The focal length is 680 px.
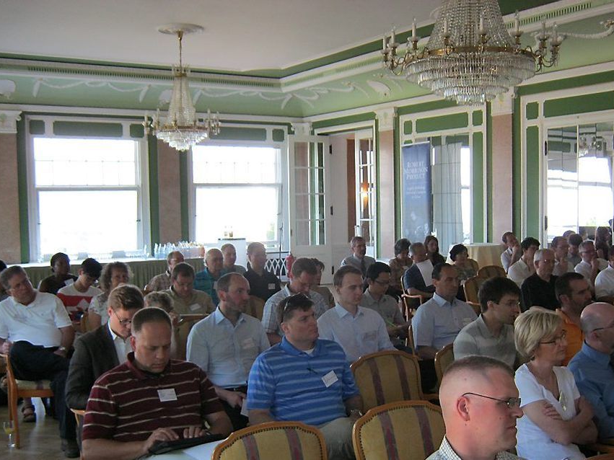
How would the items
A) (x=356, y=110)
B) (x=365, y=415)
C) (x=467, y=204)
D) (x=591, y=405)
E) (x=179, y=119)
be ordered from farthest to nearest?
(x=356, y=110)
(x=467, y=204)
(x=179, y=119)
(x=591, y=405)
(x=365, y=415)

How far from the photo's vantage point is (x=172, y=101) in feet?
29.3

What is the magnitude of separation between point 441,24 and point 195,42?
15.3ft

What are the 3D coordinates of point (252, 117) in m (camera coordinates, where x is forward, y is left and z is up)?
(13.47, 1.09, 2.23)

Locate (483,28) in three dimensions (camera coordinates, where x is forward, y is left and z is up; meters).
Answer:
(4.71, -1.24, 1.42)

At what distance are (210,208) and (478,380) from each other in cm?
1179

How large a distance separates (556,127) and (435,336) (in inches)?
221

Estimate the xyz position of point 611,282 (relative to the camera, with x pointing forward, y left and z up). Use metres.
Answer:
(6.56, -3.00, -0.51)

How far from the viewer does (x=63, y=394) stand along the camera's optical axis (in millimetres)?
4597

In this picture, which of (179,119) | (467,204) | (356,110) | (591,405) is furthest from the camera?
(356,110)

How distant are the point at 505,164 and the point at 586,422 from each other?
730 centimetres

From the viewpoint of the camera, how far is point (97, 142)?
12.3 metres

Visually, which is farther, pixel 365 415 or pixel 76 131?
pixel 76 131

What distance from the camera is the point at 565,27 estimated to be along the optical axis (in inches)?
295

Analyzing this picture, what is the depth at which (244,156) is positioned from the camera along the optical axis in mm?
13636

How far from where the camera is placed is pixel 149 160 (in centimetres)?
1249

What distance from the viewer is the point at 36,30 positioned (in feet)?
27.3

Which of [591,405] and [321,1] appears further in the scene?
[321,1]

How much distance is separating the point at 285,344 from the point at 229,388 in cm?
93

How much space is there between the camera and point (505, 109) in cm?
979

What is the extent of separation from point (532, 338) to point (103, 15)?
6415 mm

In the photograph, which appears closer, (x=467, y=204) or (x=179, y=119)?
(x=179, y=119)

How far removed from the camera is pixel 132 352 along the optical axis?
2.95 meters
